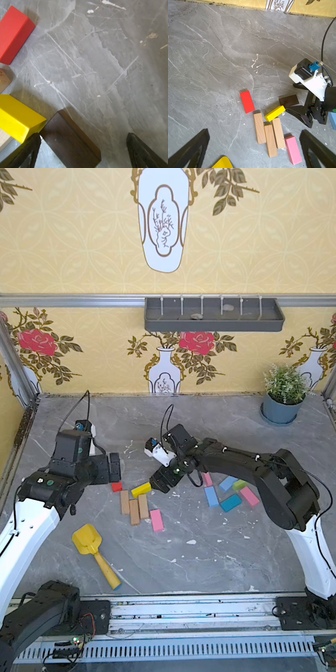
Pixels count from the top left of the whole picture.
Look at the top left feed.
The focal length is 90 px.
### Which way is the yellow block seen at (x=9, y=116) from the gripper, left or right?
Left.

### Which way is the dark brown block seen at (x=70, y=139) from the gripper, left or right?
Left.

